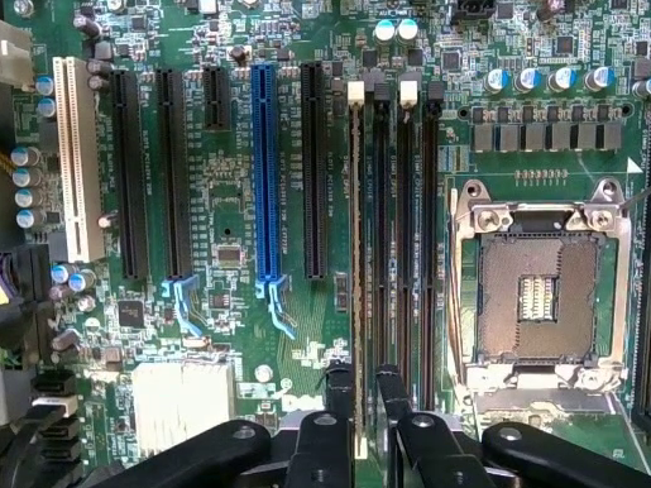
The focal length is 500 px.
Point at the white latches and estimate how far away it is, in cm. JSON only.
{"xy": [355, 90], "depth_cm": 19.2}
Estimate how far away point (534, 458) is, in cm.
9.3
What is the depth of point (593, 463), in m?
0.089
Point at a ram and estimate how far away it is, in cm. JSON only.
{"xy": [355, 258], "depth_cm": 21.6}
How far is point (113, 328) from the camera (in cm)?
23.1
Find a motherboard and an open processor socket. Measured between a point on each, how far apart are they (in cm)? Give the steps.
Motherboard: pixel (220, 220), depth ~ 22.1 cm
Open processor socket: pixel (536, 296), depth ~ 21.4 cm
Offset in the image plane ~ 14.1 cm
Depth offset = 22.1 - 21.4 = 0.7 cm
Straight-line distance = sqrt(offset in the image plane**2 + depth offset**2) = sqrt(14.1**2 + 0.7**2) = 14.1 cm
